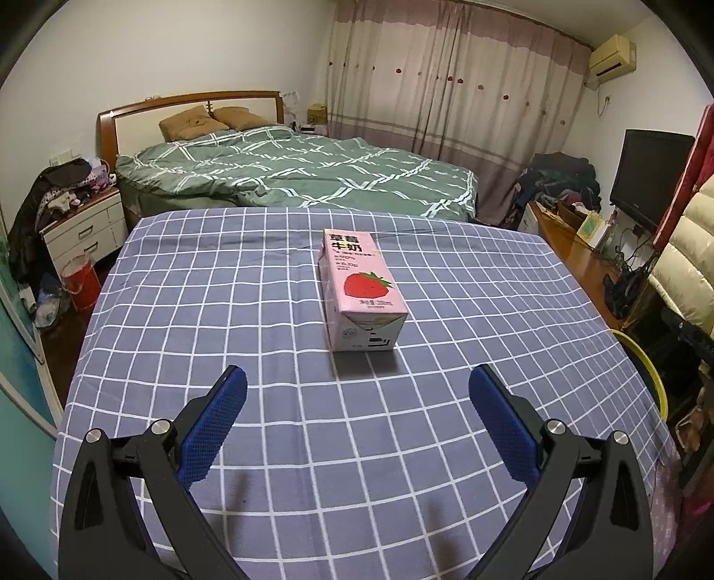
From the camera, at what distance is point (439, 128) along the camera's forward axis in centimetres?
242.6

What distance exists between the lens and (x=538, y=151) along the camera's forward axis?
211.0 cm

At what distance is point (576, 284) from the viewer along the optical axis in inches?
12.88

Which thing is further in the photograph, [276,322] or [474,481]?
[276,322]

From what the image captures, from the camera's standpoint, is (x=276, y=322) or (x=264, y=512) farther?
(x=276, y=322)

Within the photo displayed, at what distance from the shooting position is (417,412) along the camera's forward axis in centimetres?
16.7

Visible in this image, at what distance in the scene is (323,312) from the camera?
22.9 cm

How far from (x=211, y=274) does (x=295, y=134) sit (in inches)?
94.64

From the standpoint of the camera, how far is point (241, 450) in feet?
0.43

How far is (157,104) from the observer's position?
1248 millimetres

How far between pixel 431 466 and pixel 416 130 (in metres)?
3.12

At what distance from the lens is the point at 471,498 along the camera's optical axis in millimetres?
120

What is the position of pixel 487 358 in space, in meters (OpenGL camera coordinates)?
(0.115, -0.056, -0.212)

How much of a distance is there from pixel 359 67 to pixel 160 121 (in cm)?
223.8

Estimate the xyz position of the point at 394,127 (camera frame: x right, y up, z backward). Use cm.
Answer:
(45.0, 184.3, -262.0)

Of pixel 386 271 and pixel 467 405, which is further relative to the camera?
pixel 386 271

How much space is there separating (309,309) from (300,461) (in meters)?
0.13
